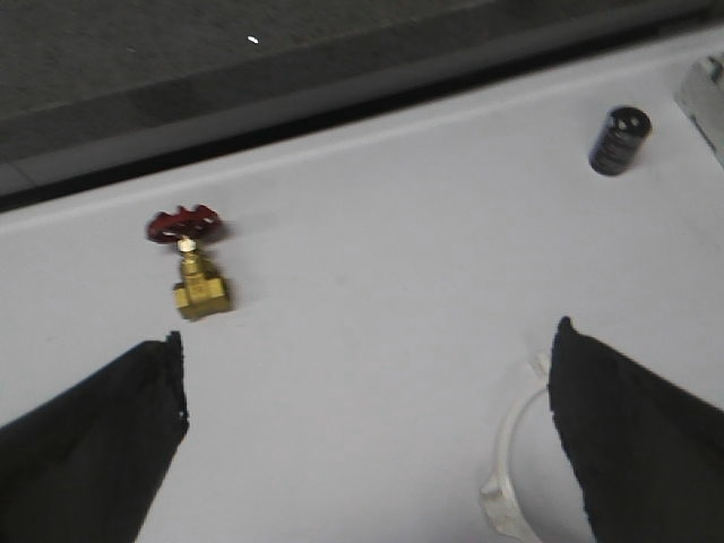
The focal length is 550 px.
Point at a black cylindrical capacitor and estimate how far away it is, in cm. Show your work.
Pixel: (627, 127)
Edges: (603, 173), (636, 108)
Apparent size = √((636 − 603)² + (173 − 108)²) = 73 px
Actual size ≈ 5.2 cm
Depth = focal length × actual size ÷ apparent size = 550 × 5.2 ÷ 73 = 39.2 cm
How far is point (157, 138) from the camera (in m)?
0.43
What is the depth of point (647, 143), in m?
0.44
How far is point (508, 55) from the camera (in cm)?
46.2
